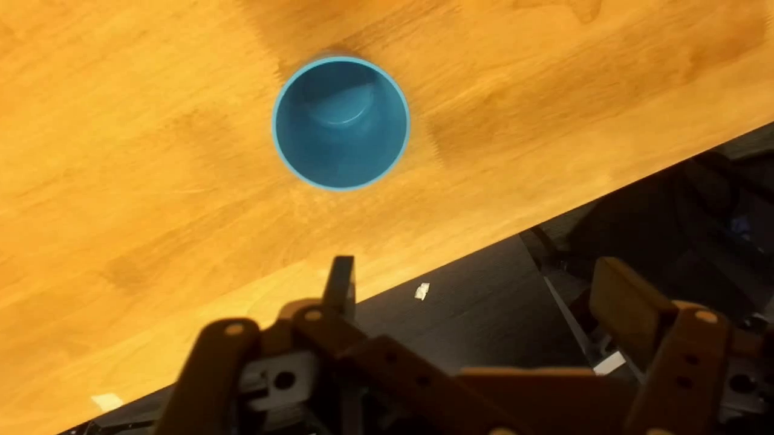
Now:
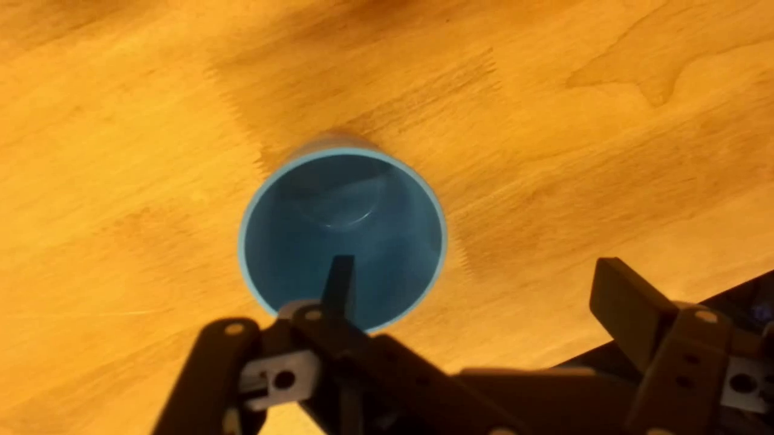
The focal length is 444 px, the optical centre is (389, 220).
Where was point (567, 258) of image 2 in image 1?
[517, 149]
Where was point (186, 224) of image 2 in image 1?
[225, 122]
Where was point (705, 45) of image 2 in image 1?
out of view
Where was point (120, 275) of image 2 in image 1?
[179, 161]
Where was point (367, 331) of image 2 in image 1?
[359, 186]
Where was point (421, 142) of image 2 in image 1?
[399, 55]
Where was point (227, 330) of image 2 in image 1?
on the gripper
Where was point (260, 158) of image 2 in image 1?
[278, 70]
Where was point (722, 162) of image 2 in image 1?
[641, 69]
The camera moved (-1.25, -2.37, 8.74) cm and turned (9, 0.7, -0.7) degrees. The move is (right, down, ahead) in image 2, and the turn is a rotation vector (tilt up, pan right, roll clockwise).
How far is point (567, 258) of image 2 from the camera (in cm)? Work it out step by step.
Match in image 1: (517, 149)
Lens distortion: small
Corrected for the turn = (517, 149) rotated by (-9, -0.7, 0.7) degrees = (510, 221)
Shift in x = 510 − 567 = -57 px
Pixels from centre = 510 − 389 = 121 px
Depth = (focal length × move right − pixels from centre × move ahead) / shift = (444 × (-1.25) − 121 × 8.74) / (-57) = (-555 − 1057.54) / (-57) = -1612.54 / (-57) = 28.3 cm
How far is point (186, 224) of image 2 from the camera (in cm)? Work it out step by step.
Match in image 1: (225, 122)
Lens distortion: small
Corrected for the turn = (225, 122) rotated by (-9, -0.7, 0.7) degrees = (223, 191)
Shift in x = 223 − 186 = 37 px
Pixels from centre = 223 − 389 = -166 px
Depth = (focal length × move right − pixels from centre × move ahead) / shift = (444 × (-1.25) − (-166) × 8.74) / 37 = (-555 − (-1450.84)) / 37 = 895.84 / 37 = 24.2 cm
